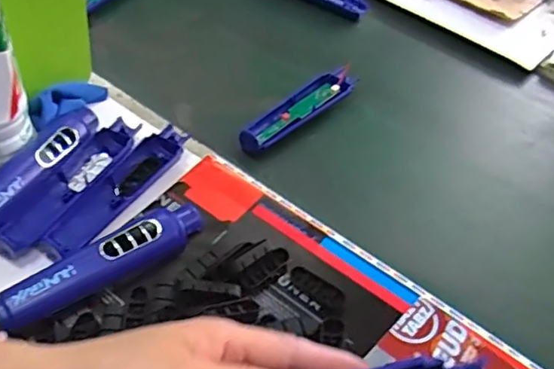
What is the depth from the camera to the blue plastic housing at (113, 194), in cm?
49.5
